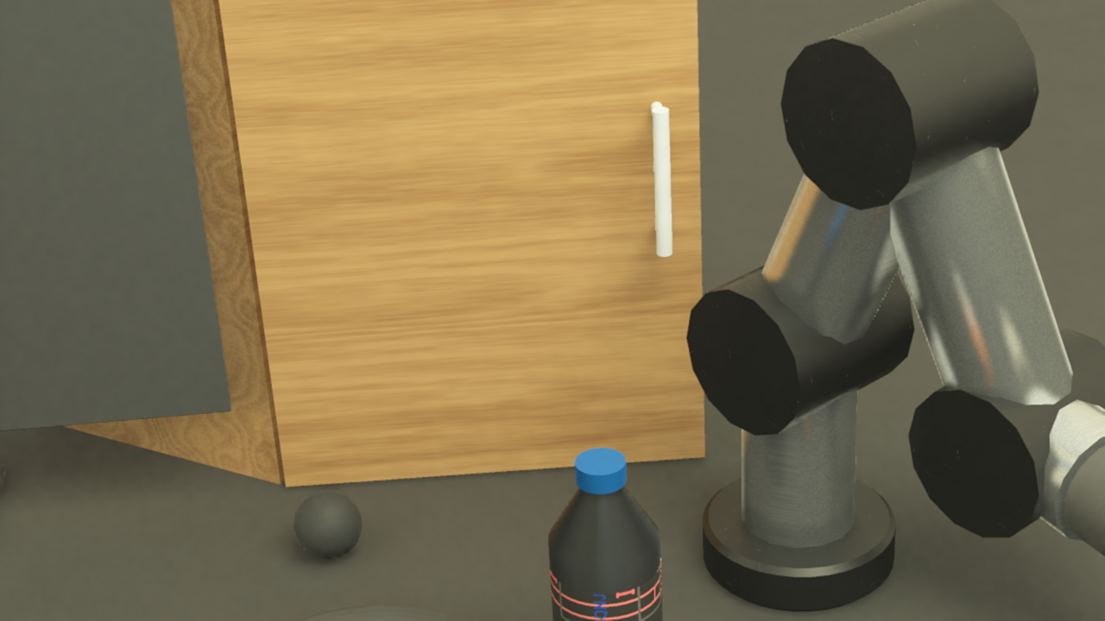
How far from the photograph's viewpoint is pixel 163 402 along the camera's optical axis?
1388 millimetres

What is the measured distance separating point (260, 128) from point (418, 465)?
11.39 inches

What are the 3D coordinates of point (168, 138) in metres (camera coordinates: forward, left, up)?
(1.295, 0.256, 0.115)

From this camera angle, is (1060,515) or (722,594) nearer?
(1060,515)

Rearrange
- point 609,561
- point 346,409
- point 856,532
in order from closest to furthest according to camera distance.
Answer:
1. point 609,561
2. point 856,532
3. point 346,409

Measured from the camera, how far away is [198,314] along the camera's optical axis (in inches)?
53.44

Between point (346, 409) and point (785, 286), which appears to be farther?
point (346, 409)

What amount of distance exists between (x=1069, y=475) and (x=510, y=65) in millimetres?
452

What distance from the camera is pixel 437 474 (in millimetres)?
1449

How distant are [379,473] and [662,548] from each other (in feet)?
0.75

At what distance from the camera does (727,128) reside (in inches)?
79.46

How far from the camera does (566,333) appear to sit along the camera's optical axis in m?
1.40

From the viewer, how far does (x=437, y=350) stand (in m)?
1.40

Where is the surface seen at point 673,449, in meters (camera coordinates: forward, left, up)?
(1.449, -0.091, -0.104)

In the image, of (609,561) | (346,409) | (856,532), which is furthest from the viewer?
(346,409)

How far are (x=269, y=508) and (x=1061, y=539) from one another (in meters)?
0.57

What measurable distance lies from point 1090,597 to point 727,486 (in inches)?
10.03

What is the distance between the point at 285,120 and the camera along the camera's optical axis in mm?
1311

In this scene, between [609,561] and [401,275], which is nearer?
[609,561]

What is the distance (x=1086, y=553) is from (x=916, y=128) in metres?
0.42

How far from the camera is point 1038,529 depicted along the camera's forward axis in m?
1.35

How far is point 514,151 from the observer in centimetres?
133.0

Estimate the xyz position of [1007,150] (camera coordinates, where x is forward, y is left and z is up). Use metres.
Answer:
(1.932, -0.454, 0.160)
